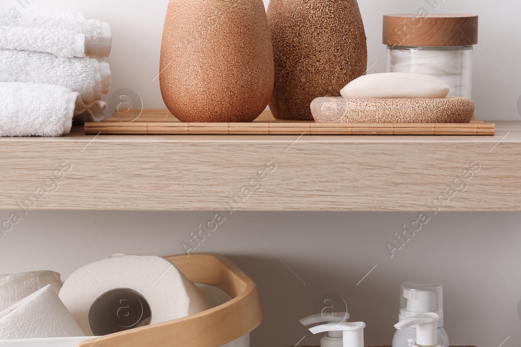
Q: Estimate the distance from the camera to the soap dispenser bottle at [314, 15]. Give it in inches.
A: About 36.0 inches.
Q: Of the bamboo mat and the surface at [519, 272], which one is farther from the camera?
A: The surface at [519, 272].
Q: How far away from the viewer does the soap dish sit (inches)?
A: About 33.9 inches.
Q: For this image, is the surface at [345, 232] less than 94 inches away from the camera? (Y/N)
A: Y.
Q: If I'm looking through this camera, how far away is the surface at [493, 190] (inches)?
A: About 32.4 inches.
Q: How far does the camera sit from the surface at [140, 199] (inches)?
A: About 32.7 inches.
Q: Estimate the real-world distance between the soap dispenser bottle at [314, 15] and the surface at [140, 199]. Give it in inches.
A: About 8.3 inches.
